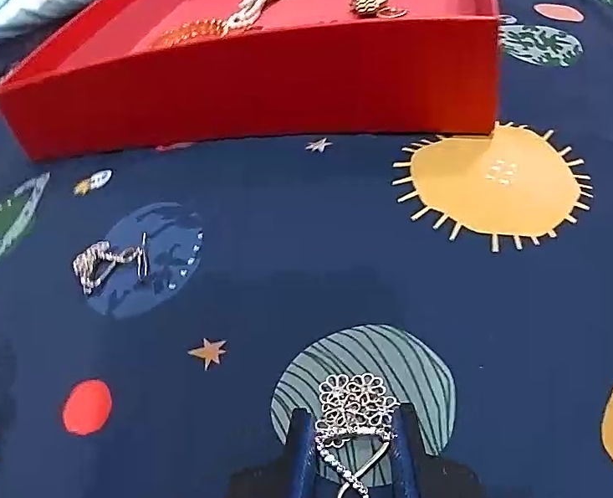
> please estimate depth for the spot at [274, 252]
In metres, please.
0.175 m
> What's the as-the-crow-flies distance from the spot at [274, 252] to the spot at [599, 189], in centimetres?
11.7 cm
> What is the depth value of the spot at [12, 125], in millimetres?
241 mm
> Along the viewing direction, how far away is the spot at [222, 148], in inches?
8.7 in
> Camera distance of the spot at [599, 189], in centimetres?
16.3 cm
